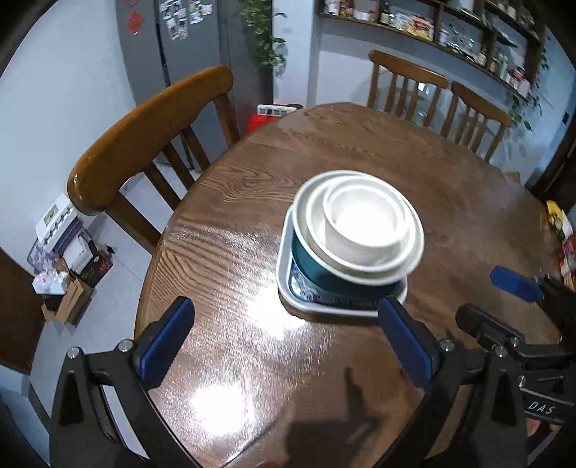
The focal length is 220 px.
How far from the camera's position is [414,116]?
1.021m

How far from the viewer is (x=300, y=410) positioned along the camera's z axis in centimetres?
16.9

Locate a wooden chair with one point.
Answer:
(151, 126)

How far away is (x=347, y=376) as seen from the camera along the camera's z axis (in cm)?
19.0

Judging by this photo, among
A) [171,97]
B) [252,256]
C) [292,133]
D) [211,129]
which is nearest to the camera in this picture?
[252,256]

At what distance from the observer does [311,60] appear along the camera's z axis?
3.290 feet

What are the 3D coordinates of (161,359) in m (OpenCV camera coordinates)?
(-0.052, 0.050, 0.068)

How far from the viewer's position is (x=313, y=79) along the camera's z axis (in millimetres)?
1143

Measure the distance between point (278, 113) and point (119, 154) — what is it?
1006 mm

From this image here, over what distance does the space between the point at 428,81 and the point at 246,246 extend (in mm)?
1219

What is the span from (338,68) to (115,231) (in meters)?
1.871

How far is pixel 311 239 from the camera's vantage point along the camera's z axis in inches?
7.84

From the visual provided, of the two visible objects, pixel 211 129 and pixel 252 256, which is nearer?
pixel 252 256

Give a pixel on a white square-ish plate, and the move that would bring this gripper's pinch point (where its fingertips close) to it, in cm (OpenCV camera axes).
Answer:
(288, 288), offset (-0.1, 2.0, 9.5)

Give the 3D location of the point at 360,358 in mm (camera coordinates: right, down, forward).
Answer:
(76, 131, 200)

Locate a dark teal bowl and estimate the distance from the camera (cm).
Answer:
(306, 260), 21.3 cm

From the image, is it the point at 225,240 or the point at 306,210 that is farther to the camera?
the point at 225,240

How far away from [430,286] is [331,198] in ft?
0.598

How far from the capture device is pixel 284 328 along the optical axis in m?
0.219

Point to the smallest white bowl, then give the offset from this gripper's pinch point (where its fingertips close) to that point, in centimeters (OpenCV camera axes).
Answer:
(360,241), offset (6.0, -3.0, 4.9)

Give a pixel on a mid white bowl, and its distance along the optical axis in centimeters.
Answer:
(317,230), 20.4 centimeters

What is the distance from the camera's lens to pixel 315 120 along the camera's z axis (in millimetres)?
470
